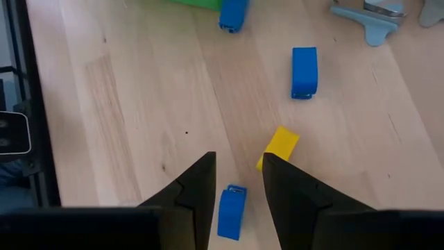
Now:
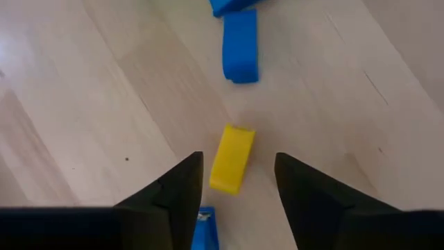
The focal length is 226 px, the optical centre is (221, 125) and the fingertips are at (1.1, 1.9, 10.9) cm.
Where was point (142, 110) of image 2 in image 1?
[212, 98]
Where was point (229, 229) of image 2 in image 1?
[254, 208]
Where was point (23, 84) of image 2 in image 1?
[120, 52]
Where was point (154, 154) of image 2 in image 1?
[210, 134]
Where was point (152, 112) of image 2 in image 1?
[219, 102]
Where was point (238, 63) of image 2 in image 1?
[304, 84]
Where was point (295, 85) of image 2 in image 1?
[337, 111]
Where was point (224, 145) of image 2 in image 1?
[275, 139]
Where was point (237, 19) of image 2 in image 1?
[303, 52]
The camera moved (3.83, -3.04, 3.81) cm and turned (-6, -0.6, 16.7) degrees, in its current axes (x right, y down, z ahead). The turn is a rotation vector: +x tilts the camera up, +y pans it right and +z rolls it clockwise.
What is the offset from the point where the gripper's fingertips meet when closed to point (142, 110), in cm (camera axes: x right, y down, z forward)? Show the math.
Same point in image 1: (212, 98)
Lens distortion: small
With the camera's turn undone = (212, 98) rotated by (6, 0.6, -16.7) degrees = (203, 77)
Disparity in x = 203 - 142 = 61 px
Pixels from centre = 203 - 221 = -18 px
Depth = (focal length * move right - pixels from centre * move ahead) / disparity = (226 * 3.83 - (-18) * 3.81) / 61 = (865.58 - (-68.58)) / 61 = 934.16 / 61 = 15.3 cm
Right of the camera = (x - centre x) * depth / focal length = (142 - 221) * 15.3 / 226 = -5.3 cm
Down from the camera = (y - centre y) * depth / focal length = (110 - 125) * 15.3 / 226 = -1.0 cm
From the fingertips = (right, down, depth) - fingertips = (-5.3, -1.0, 15.3) - (1.1, 1.9, 10.9) = (-6.4, -2.9, 4.4) cm
Between the fingers? no
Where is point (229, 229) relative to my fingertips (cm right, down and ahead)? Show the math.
Same point in image 1: (254, 208)
Lens distortion: small
With the camera's turn undone = (254, 208) rotated by (6, 0.6, -16.7) degrees = (274, 170)
Disparity in y = 170 - 229 = -59 px
Pixels from centre = 170 - 125 = 45 px
Depth = (focal length * move down - pixels from centre * move ahead) / disparity = (226 * (-3.04) - 45 * 3.81) / (-59) = (-687.04 - 171.45) / (-59) = -858.49 / (-59) = 14.6 cm
Right of the camera = (x - centre x) * depth / focal length = (229 - 221) * 14.6 / 226 = 0.5 cm
Down from the camera = (y - centre y) * depth / focal length = (229 - 125) * 14.6 / 226 = 6.7 cm
From the fingertips = (right, down, depth) - fingertips = (0.5, 6.7, 14.6) - (1.1, 1.9, 10.9) = (-0.6, 4.8, 3.7) cm
Between the fingers? no
